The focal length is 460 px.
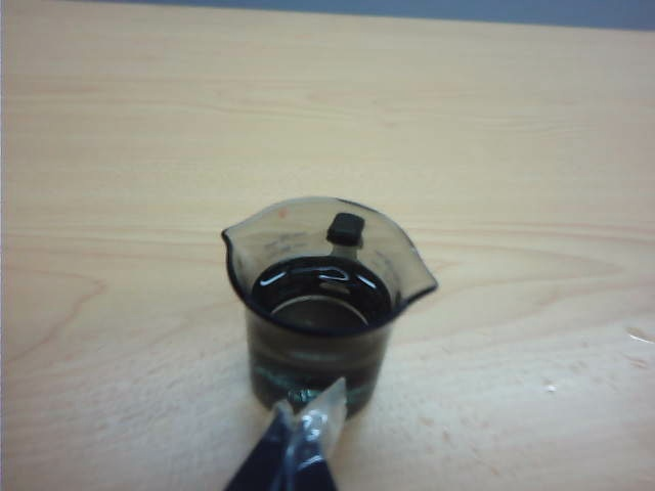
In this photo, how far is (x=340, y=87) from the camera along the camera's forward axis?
0.363 m

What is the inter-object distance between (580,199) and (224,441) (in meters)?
0.241

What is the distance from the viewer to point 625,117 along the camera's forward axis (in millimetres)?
371

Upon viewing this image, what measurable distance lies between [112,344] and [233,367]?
0.048 meters

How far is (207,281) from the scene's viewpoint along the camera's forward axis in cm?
20.6

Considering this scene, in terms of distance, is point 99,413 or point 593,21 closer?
point 99,413

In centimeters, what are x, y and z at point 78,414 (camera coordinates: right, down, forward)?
(-8.7, 5.7, 15.8)

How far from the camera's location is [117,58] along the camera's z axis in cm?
36.1

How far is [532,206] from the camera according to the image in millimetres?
271

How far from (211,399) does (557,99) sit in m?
0.358

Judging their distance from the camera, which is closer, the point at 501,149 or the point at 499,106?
the point at 501,149

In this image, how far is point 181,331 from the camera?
186mm

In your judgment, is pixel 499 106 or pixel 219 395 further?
pixel 499 106

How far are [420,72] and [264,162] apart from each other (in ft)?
0.629

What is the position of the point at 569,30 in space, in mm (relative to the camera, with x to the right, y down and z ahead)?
(259, -241, 518)

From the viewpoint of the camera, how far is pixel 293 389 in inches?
5.90

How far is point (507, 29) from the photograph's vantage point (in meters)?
0.502
